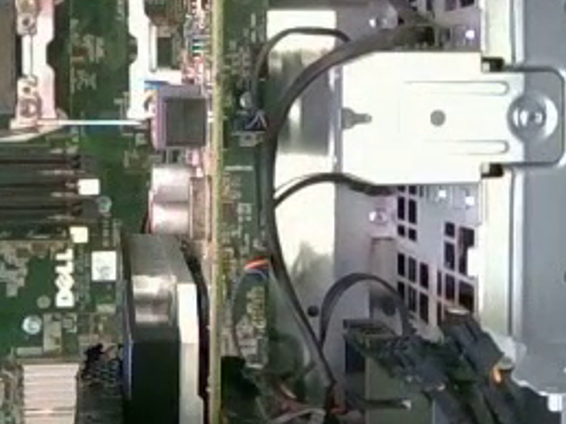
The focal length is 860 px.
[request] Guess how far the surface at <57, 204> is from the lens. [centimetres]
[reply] Approx. 37.4 centimetres.
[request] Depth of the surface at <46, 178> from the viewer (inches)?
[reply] Approx. 14.7 inches.
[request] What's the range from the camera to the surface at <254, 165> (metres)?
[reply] Approx. 0.396 metres.
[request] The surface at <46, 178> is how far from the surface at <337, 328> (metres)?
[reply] Approx. 0.151 metres.
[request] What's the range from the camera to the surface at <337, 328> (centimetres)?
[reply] Approx. 41.6 centimetres.
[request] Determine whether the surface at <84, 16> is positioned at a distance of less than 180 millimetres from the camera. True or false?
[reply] False.
